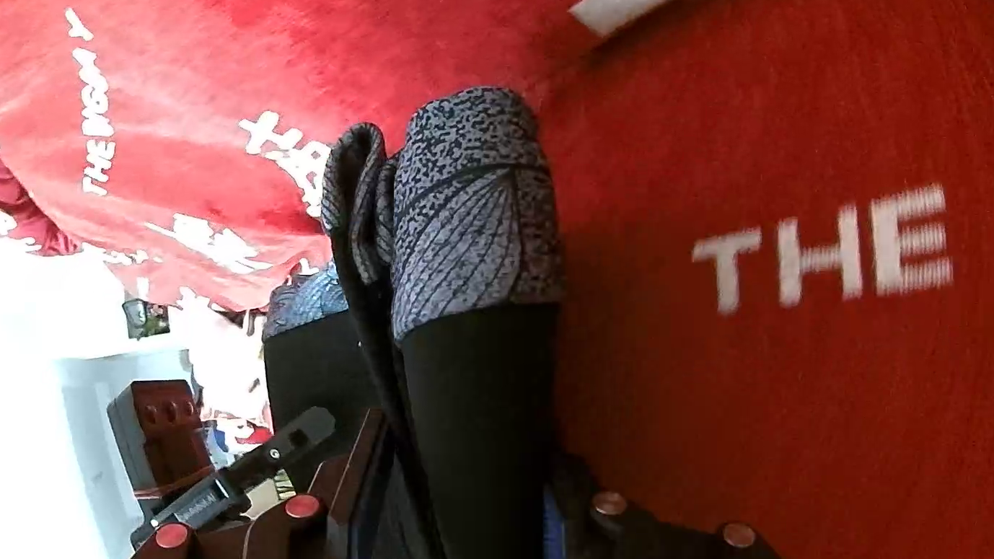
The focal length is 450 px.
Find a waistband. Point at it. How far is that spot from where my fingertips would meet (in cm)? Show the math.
Where the fingertips would meet: at (458, 430), depth ≈ 12.9 cm
Waistband: at (471, 222), depth ≈ 8.5 cm
Ahead = object depth − fingertip depth = 8.5 − 12.9 = -4.4 cm
Right of the fingertips ≈ 0.2 cm
Down from the fingertips ≈ -5.3 cm
Straight-line distance = √(ahead² + right² + down²) = √((-4.4)² + 0.2² + (-5.3)²) = 6.9 cm
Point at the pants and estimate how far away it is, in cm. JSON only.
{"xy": [485, 395], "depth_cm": 8.8}
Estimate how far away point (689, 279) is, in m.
0.15
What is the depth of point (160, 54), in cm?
20.4
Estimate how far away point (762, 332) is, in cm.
12.1
